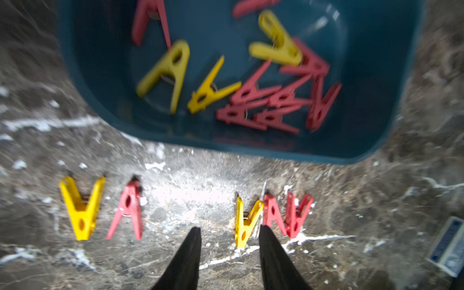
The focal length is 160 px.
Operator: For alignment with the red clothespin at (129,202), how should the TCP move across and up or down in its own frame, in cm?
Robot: The in-plane displacement from the gripper axis to the red clothespin at (129,202) amounts to 9.5 centimeters to the left and 3.3 centimeters down.
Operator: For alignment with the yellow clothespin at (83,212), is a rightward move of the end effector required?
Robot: No.
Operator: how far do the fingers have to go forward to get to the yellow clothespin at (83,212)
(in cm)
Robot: 4.0 centimeters more.
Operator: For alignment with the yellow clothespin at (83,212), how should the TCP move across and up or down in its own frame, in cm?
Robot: You'd move 12.8 centimeters to the left and 3.0 centimeters down.
